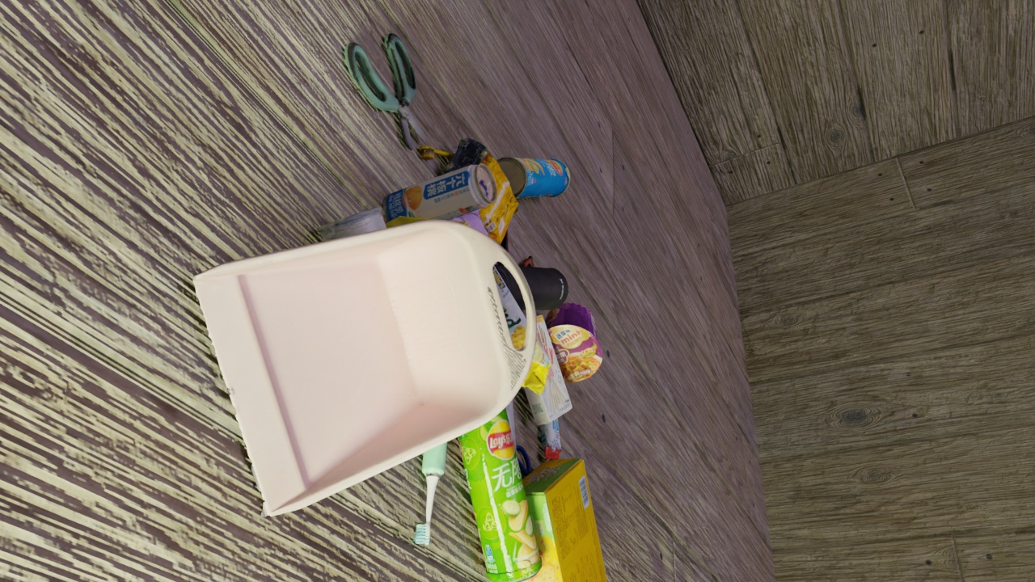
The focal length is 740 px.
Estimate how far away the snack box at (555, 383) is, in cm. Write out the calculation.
Edge pixels: (536, 317), (565, 413)
Actual span ≈ 15.3 cm
Apparent span = sqrt((565 - 536)^2 + (413 - 317)^2) = 100 px
Distance from the camera = focal length * actual span / apparent span = 740 * 15.3 / 100 = 113.2 cm
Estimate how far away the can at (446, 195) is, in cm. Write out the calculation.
Edge pixels: (385, 217), (494, 179)
Actual span ≈ 14.1 cm
Apparent span = sqrt((494 - 385)^2 + (217 - 179)^2) = 115 px
Distance from the camera = focal length * actual span / apparent span = 740 * 14.1 / 115 = 90.7 cm
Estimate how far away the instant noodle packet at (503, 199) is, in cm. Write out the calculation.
Edge pixels: (499, 163), (493, 239)
Actual span ≈ 11.6 cm
Apparent span = sqrt((499 - 493)^2 + (239 - 163)^2) = 76 px
Distance from the camera = focal length * actual span / apparent span = 740 * 11.6 / 76 = 112.9 cm
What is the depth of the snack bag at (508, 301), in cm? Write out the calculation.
Edge pixels: (398, 217), (544, 390)
Actual span ≈ 26.7 cm
Apparent span = sqrt((544 - 398)^2 + (390 - 217)^2) = 226 px
Distance from the camera = focal length * actual span / apparent span = 740 * 26.7 / 226 = 87.4 cm
